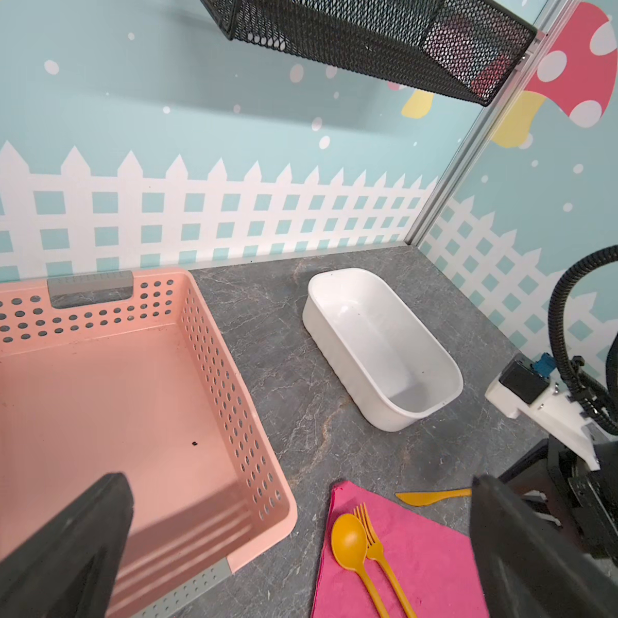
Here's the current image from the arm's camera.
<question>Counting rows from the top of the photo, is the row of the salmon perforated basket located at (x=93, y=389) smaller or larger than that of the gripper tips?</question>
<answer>smaller</answer>
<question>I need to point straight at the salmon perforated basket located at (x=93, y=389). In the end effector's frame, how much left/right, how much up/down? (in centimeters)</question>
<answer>21.7 to the left, 16.1 down</answer>
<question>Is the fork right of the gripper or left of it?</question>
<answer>right</answer>
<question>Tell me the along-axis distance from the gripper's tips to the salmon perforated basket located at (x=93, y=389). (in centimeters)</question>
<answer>23.3</answer>
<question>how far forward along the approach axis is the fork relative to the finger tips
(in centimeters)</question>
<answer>14.9</answer>
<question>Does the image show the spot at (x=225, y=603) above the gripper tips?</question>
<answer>no</answer>
